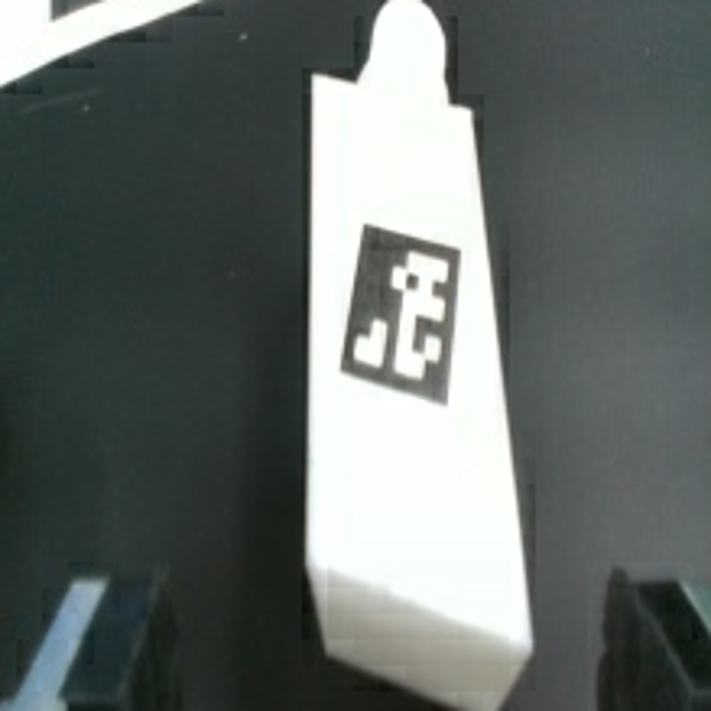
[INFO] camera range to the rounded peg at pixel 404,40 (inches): 5.1
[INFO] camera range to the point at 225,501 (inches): 4.8
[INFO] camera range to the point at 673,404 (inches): 4.9
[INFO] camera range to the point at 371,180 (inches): 4.1
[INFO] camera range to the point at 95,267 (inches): 5.7
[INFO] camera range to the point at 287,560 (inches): 4.6
